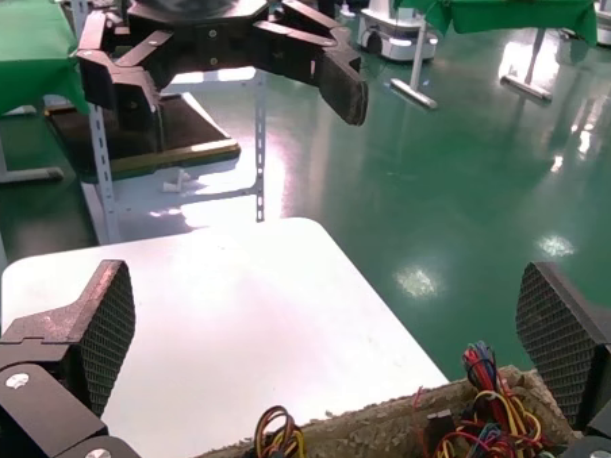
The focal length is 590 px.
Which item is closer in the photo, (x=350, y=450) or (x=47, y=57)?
(x=350, y=450)

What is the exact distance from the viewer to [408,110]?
334.6cm

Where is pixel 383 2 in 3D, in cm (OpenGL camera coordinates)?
(53.4, 157.1, -412.5)

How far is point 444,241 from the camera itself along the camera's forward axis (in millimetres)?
2258

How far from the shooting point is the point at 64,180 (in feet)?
8.694

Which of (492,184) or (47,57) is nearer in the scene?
(47,57)

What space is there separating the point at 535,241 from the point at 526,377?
196.5 cm

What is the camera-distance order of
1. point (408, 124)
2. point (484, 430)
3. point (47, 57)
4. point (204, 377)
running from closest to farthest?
point (484, 430), point (204, 377), point (47, 57), point (408, 124)

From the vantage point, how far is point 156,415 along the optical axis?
717 millimetres

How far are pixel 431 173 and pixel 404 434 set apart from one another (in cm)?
236.8

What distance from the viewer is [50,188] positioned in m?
2.584

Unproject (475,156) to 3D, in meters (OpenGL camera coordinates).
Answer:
(0.817, 0.352, -2.884)

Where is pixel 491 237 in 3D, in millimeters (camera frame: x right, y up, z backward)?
(713, -32, -2294)

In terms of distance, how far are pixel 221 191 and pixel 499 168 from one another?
1.489m

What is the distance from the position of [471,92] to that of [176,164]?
238.0 cm

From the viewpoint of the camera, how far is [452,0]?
9.994ft

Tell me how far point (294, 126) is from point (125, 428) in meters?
2.565

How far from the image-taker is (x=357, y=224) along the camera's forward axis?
234.1 centimetres

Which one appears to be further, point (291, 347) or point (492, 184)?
point (492, 184)

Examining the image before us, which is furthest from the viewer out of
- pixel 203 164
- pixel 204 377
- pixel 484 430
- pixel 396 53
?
pixel 396 53

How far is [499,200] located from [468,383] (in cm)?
221.1

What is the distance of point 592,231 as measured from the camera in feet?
7.745

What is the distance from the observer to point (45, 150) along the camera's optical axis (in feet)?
9.497
